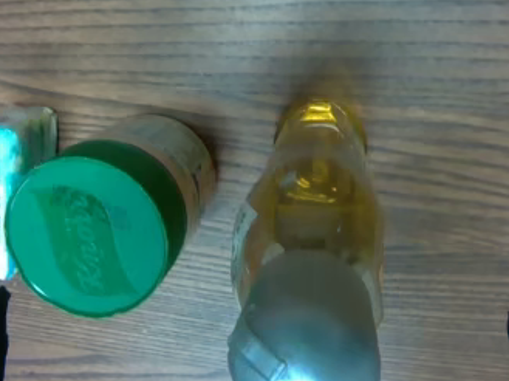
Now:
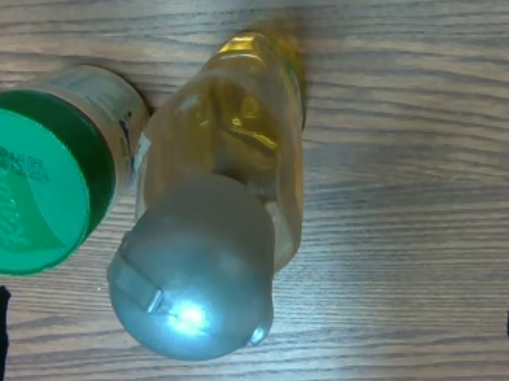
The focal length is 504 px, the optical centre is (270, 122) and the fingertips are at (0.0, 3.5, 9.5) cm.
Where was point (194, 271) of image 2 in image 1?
[313, 346]
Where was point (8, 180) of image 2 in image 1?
[92, 226]
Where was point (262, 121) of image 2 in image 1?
[355, 197]
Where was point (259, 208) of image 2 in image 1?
[361, 286]
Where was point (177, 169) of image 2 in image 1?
[278, 240]
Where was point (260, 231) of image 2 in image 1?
[364, 309]
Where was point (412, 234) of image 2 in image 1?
[460, 303]
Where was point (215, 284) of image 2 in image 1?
[332, 359]
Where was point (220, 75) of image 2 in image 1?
[314, 148]
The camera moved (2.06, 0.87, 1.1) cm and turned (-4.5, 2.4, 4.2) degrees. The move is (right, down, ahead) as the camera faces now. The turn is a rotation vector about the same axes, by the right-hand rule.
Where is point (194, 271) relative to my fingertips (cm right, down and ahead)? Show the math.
In image 1: (313, 346)
Lens distortion: small
With the camera's turn undone = (313, 346) rotated by (4.5, -2.4, -4.2) degrees = (305, 297)
Disparity in x = 305 - 194 = 111 px
Pixels from centre = 305 - 270 = 35 px
Depth = (focal length * move right - pixels from centre * move ahead) / disparity = (504 * 2.06 - 35 * 1.1) / 111 = (1038.24 - 38.5) / 111 = 999.74 / 111 = 9.0 cm
Right of the camera = (x - centre x) * depth / focal length = (194 - 270) * 9.0 / 504 = -1.4 cm
Down from the camera = (y - centre y) * depth / focal length = (271 - 122) * 9.0 / 504 = 2.7 cm
From the fingertips = (right, down, depth) - fingertips = (-1.4, 2.7, 9.0) - (0.0, 3.5, 9.5) = (-1.4, -0.8, -0.5) cm
Between the fingers? yes
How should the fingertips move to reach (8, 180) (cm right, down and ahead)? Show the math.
In image 1: (92, 226)
Lens distortion: small
With the camera's turn undone = (92, 226) rotated by (4.5, -2.4, -4.2) degrees = (77, 200)
Disparity in x = 77 - 8 = 69 px
Pixels from centre = 77 - 270 = -193 px
Depth = (focal length * move right - pixels from centre * move ahead) / disparity = (504 * 2.06 - (-193) * 1.1) / 69 = (1038.24 - (-212.3)) / 69 = 1250.54 / 69 = 18.1 cm
Right of the camera = (x - centre x) * depth / focal length = (8 - 270) * 18.1 / 504 = -9.4 cm
Down from the camera = (y - centre y) * depth / focal length = (180 - 122) * 18.1 / 504 = 2.1 cm
From the fingertips = (right, down, depth) - fingertips = (-9.4, 2.1, 18.1) - (0.0, 3.5, 9.5) = (-9.4, -1.4, 8.6) cm
Between the fingers? no
